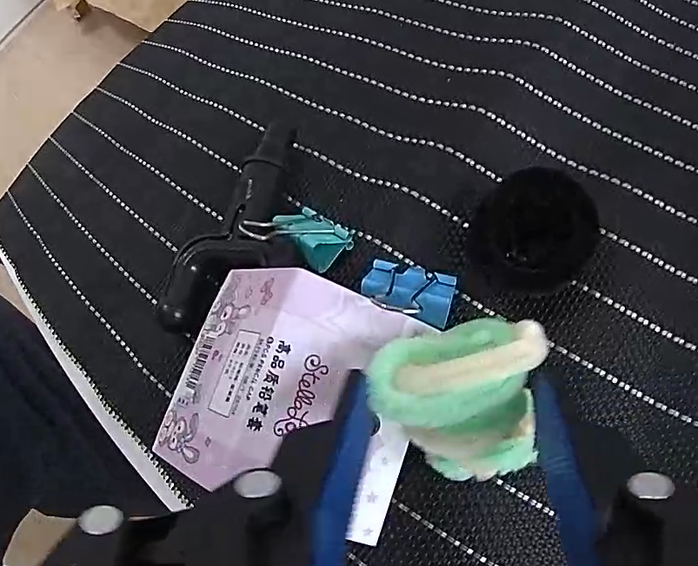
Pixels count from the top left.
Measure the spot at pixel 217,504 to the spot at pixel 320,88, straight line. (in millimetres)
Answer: ~178 millimetres
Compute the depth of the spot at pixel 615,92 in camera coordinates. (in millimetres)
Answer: Roughly 170 millimetres.
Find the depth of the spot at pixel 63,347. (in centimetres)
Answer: Looks like 19.6 centimetres.
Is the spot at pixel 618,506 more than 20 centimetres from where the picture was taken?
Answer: no
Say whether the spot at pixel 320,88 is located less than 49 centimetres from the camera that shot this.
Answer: yes
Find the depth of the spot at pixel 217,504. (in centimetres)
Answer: The spot at pixel 217,504 sits about 7.7 centimetres away.
